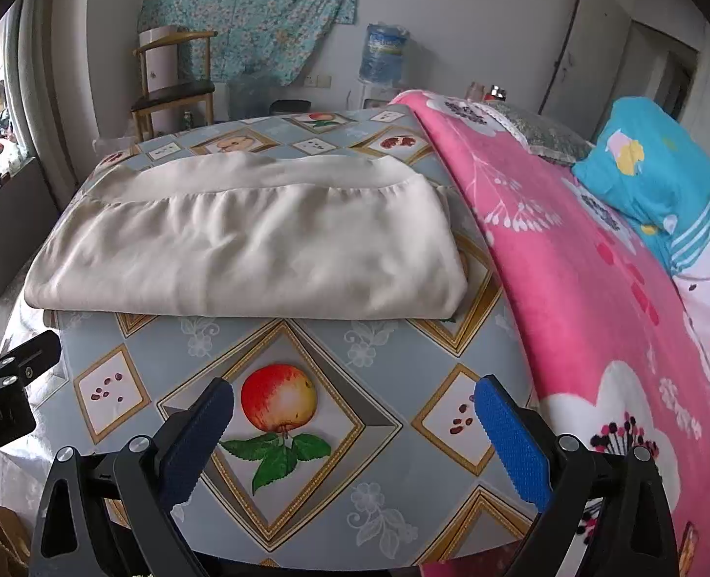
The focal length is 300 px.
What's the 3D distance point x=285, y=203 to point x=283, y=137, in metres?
0.28 m
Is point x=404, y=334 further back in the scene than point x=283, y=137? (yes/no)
No
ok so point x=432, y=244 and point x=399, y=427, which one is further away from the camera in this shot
Point x=432, y=244
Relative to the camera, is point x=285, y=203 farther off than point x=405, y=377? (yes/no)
Yes
